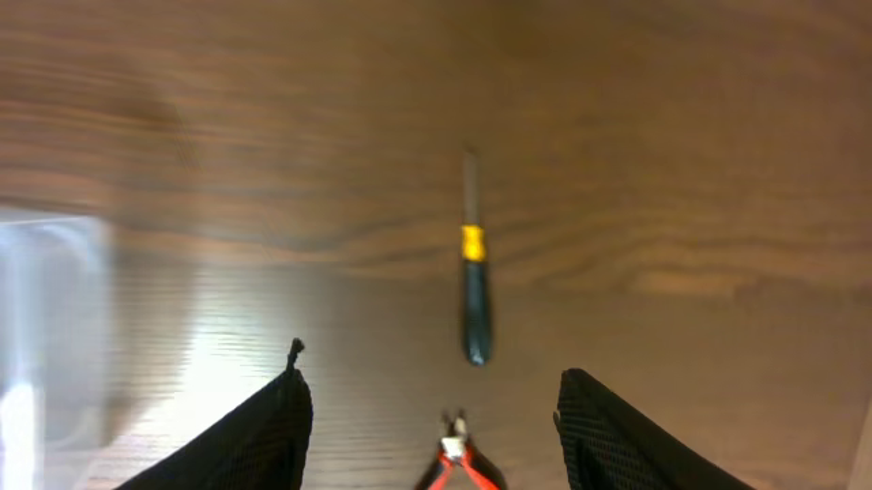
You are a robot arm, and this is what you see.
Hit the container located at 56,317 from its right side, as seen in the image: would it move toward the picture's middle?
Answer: No.
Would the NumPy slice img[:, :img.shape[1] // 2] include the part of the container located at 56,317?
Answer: Yes.
